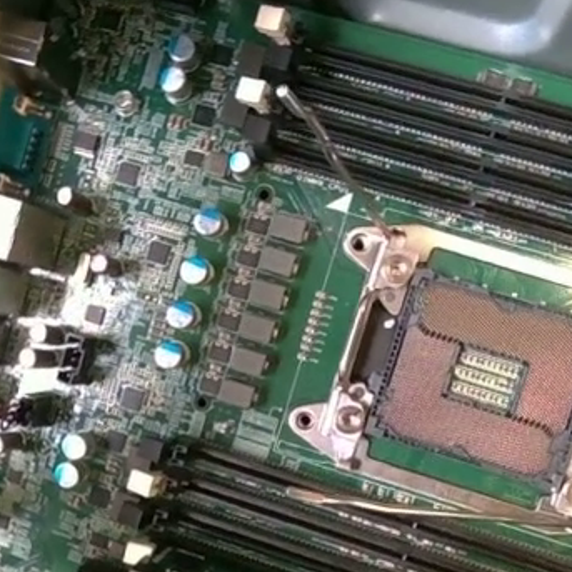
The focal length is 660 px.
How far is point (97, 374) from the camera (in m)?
0.21
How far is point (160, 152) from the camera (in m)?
0.20
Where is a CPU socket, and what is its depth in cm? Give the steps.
Position in the image: (536, 394)
Edge pixels: (450, 504), (530, 257)
Size in pixels = sqrt((530 - 450)^2 + (504 - 257)^2) = 260 px
Real size: about 7.7 cm
Distance = focal length * real size / size in pixels = 660 * 7.7 / 260 = 19.5 cm
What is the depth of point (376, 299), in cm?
19.6
